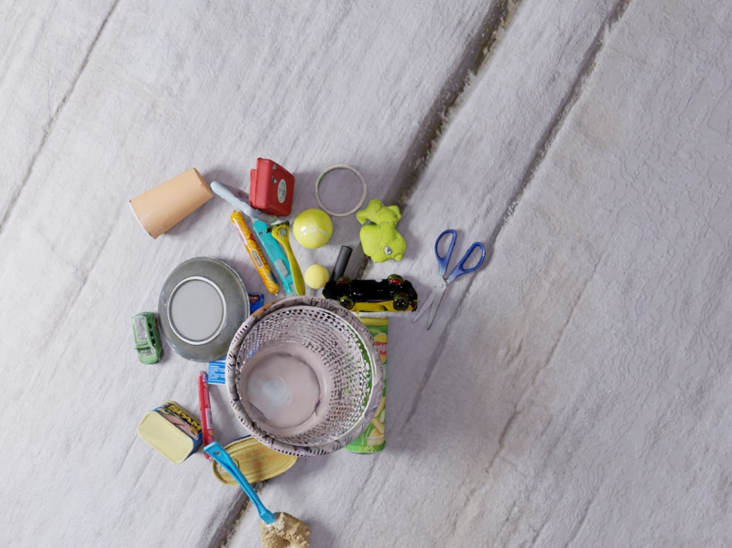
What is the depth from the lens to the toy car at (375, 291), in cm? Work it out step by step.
Edge pixels: (323, 296), (416, 292)
True size across the view ≈ 14.9 cm
Apparent size = √((416 − 323)² + (296 − 292)²) = 93 px
Focal length ≈ 700 px
Distance = focal length × true size ÷ apparent size = 700 × 14.9 ÷ 93 = 112.2 cm
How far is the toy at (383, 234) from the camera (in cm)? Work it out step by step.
Edge pixels: (377, 199), (377, 262)
True size across the view ≈ 10.4 cm
Apparent size = 262 − 199 = 63 px
Distance = focal length × true size ÷ apparent size = 700 × 10.4 ÷ 63 = 115.6 cm
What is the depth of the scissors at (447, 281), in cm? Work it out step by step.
Edge pixels: (457, 231), (413, 322)
True size across the view ≈ 16.4 cm
Apparent size = √((457 − 413)² + (322 − 231)²) = 101 px
Distance = focal length × true size ÷ apparent size = 700 × 16.4 ÷ 101 = 113.7 cm
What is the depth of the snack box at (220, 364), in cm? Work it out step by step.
Edge pixels: (256, 294), (211, 384)
True size across the view ≈ 16.9 cm
Apparent size = √((256 − 211)² + (384 − 294)²) = 101 px
Distance = focal length × true size ÷ apparent size = 700 × 16.9 ÷ 101 = 117.1 cm
